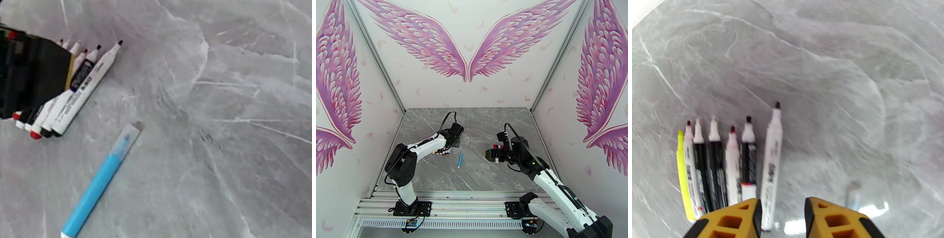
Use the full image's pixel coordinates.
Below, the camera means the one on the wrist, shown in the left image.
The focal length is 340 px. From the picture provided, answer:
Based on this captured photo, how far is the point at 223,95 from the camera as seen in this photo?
32.2 centimetres

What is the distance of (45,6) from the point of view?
0.550m

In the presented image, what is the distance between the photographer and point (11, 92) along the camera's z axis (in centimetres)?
24.1

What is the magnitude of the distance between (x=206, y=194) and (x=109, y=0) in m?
0.315

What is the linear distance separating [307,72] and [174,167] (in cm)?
15.6

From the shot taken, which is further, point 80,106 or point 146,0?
point 146,0

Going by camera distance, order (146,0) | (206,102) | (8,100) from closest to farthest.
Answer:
1. (8,100)
2. (206,102)
3. (146,0)

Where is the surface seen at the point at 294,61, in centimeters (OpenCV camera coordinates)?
(13.4, -5.7, 30.3)

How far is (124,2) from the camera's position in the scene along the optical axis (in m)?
0.450

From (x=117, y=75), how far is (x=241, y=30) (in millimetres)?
153

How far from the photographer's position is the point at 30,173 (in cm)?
39.4

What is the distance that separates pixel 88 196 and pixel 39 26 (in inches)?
12.94

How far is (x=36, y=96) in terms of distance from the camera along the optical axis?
0.273m

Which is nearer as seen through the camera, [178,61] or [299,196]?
[299,196]

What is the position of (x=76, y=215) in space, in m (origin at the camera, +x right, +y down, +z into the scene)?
(-0.078, 0.095, 0.323)

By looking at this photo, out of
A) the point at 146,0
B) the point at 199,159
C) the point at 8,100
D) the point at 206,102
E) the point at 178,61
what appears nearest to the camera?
the point at 8,100

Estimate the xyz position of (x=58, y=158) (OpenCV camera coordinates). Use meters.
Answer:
(-0.112, 0.045, 0.383)

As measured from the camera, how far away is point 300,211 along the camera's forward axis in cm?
24.6

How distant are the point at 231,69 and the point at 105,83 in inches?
5.90

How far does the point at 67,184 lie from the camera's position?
361 millimetres

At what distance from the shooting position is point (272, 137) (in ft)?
0.929

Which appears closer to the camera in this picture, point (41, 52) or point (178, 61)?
point (41, 52)

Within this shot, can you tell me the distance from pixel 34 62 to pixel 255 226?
0.223 metres
